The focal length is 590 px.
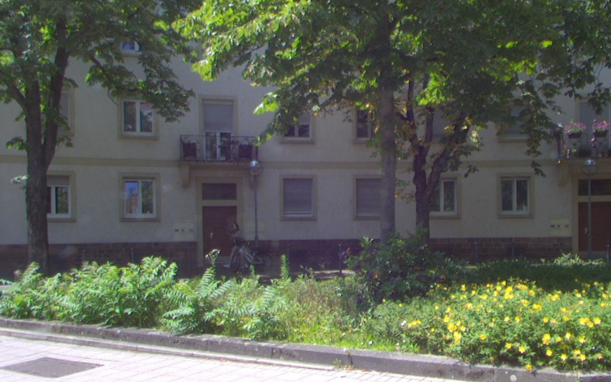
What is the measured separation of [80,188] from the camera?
877 inches

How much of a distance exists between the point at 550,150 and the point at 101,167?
1769cm

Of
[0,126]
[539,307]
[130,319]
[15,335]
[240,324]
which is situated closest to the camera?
[539,307]

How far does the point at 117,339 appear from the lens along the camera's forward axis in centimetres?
791

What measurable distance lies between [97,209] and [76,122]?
315 centimetres

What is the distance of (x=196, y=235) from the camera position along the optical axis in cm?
2334

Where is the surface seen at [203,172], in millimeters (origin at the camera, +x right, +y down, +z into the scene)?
(-4004, -661, 23555)

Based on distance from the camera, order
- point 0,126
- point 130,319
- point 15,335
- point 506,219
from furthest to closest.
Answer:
point 506,219 → point 0,126 → point 15,335 → point 130,319

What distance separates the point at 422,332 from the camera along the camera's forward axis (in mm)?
5847

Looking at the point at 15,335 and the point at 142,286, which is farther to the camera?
the point at 15,335

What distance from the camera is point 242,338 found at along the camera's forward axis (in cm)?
703

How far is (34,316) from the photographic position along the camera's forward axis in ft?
32.1

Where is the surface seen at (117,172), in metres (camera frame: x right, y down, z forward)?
(-7.08, -0.66, 22.76)

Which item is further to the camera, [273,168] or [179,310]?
[273,168]

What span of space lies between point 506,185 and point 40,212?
17.8 meters

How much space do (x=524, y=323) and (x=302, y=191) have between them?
63.2ft

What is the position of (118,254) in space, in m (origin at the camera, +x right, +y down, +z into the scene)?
(-7.08, 2.35, 22.50)

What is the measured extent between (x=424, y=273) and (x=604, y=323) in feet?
10.9

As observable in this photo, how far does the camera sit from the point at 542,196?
77.5 feet

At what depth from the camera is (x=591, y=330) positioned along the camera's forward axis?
4.85 metres

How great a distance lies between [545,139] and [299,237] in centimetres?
1004

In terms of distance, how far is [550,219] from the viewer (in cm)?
2349

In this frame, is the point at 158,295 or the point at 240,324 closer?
the point at 240,324
